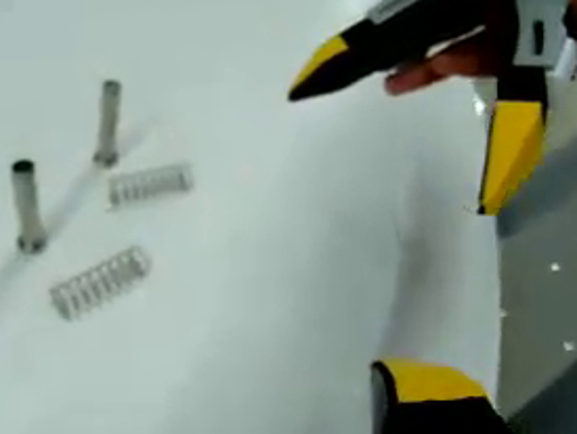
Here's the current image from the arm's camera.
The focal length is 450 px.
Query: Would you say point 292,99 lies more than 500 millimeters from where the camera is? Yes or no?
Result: No.
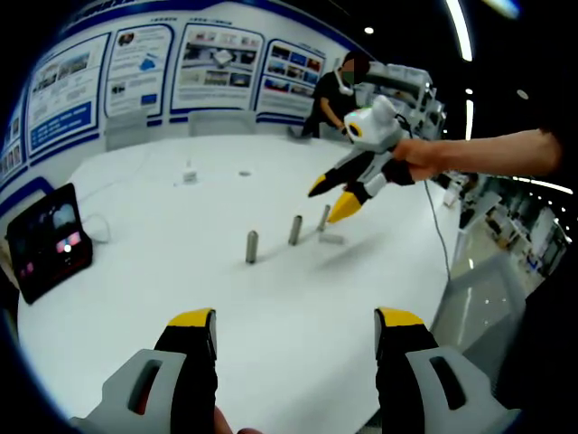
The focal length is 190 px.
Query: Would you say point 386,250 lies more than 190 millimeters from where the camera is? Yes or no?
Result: Yes.
